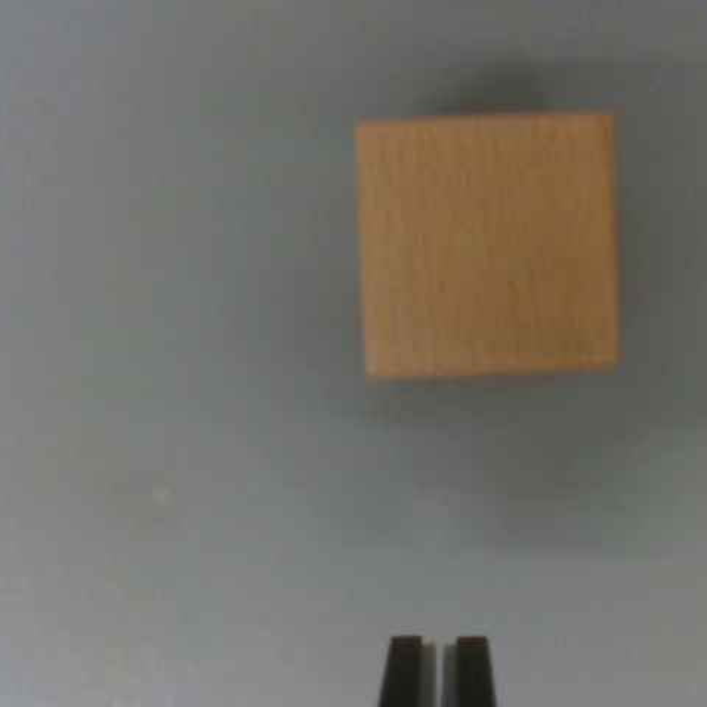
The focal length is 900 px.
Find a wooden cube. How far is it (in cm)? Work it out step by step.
Location: (490, 210)
Edges: (484, 116), (494, 372)
Span in pixels = √((494 - 484)² + (372 - 116)²) = 256 px
Real span ≈ 4.3 cm
Depth = focal length × real span / span in pixels = 900 × 4.3 / 256 = 15.1 cm
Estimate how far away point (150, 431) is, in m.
0.197
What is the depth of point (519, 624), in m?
0.202
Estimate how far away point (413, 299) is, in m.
0.154
